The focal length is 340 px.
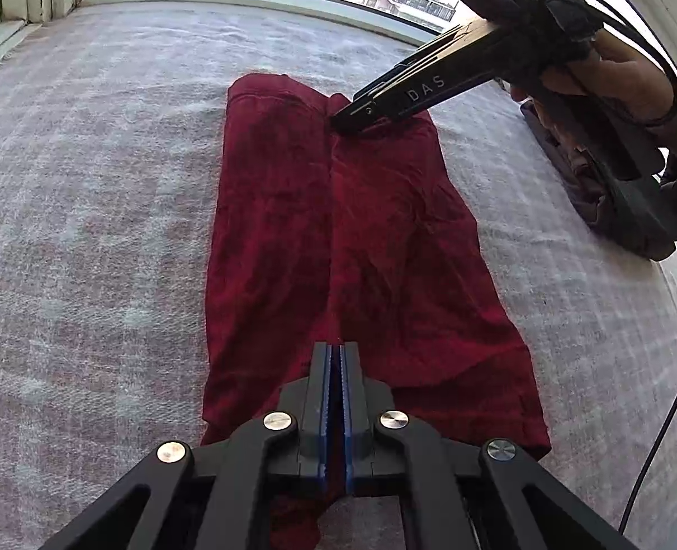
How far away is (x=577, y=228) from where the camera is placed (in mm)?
296

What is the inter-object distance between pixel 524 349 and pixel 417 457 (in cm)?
13.1

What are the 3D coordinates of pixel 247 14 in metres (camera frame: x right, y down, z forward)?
(-0.114, -0.322, 0.326)

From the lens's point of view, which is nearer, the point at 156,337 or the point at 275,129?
the point at 156,337

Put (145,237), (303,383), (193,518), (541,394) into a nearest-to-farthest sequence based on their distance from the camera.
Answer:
(193,518)
(303,383)
(145,237)
(541,394)

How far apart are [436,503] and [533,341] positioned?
0.588 ft

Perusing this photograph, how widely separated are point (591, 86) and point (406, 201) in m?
0.12

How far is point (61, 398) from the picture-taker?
0.10 meters

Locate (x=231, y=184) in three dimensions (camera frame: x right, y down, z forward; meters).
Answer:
(-0.054, -0.045, 0.162)

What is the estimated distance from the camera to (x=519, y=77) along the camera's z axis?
0.14 metres

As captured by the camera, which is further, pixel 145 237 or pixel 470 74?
pixel 145 237

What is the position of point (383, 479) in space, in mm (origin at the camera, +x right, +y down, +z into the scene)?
(10, 45, 65)

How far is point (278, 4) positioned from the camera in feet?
1.11

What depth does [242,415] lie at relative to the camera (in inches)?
4.56

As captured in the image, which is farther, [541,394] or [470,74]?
[541,394]

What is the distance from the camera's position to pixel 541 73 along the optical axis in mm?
124

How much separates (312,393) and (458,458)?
0.04m

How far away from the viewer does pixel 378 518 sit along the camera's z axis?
11.9 centimetres

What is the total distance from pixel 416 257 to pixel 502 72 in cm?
10.3

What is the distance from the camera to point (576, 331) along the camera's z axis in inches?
8.48

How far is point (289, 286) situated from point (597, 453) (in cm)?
23.7

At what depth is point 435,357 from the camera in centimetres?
14.9

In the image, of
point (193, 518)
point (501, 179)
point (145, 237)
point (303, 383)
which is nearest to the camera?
point (193, 518)
